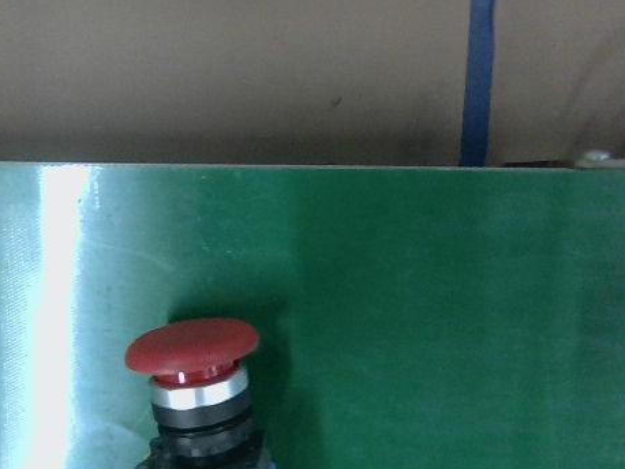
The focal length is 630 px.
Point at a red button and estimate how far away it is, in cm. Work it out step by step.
Position in the image: (193, 351)
Opposite edges: (126, 362), (258, 341)
Size in pixels = √((258 - 126)² + (362 - 341)²) = 134 px
True size ≈ 3.6 cm
Distance from the camera = focal length × true size / size in pixels = 630 × 3.6 / 134 = 16.9 cm
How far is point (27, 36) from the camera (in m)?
0.257
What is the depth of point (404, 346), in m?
0.189
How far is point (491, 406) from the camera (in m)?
0.189
